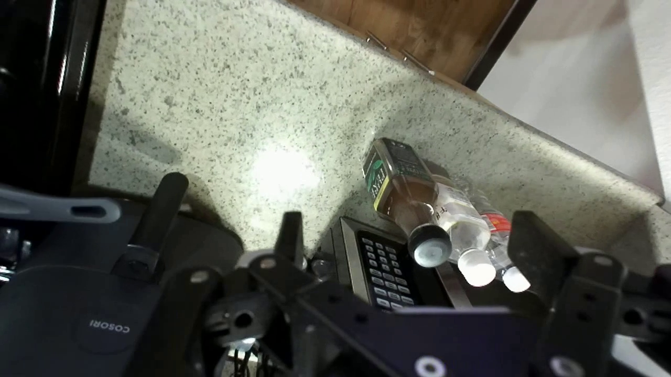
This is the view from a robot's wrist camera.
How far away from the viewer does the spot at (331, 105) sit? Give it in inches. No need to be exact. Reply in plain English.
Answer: Looking through the camera, the spot at (331, 105) is about 20 in away.
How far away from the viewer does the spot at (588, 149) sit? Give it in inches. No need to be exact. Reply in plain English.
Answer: Looking through the camera, the spot at (588, 149) is about 33 in away.
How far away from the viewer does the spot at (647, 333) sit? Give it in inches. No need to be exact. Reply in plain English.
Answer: Looking through the camera, the spot at (647, 333) is about 4 in away.
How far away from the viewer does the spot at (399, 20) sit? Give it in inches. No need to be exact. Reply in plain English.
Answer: Looking through the camera, the spot at (399, 20) is about 50 in away.
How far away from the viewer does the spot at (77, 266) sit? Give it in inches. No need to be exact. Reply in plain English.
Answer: Looking through the camera, the spot at (77, 266) is about 16 in away.
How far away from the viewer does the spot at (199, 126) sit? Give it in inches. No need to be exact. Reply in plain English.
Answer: Looking through the camera, the spot at (199, 126) is about 20 in away.
